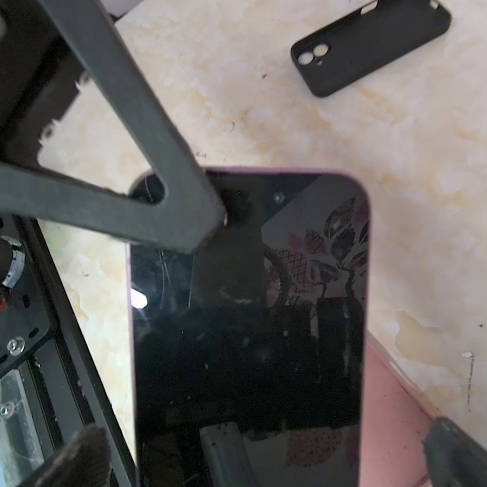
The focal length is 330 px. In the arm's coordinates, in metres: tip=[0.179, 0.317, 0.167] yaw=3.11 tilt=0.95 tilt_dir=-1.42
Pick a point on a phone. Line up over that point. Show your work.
Phone: pixel (248, 313)
Spot straight below the gripper: (267, 438)
Error right in the picture: about -0.001 m
Error up in the picture: about 0.031 m
Picture right, in the arm's axes = (cos(yaw), sin(yaw)) = (cos(3.11), sin(3.11)) = (-1.000, 0.032)
Picture up, in the arm's axes = (-sin(yaw), cos(yaw)) = (-0.032, -1.000)
Move = error right * picture right + error up * picture up = -0.001 * (-1.000, 0.032) + 0.031 * (-0.032, -1.000) = (0.000, -0.031) m
Goal = tip + move = (0.179, 0.317) + (0.000, -0.031) = (0.179, 0.286) m
Distance to move = sqrt(0.000^2 + (-0.031)^2) = 0.031 m
Lined up to begin with (within 0.02 m)? 0.031 >= 0.02, so no
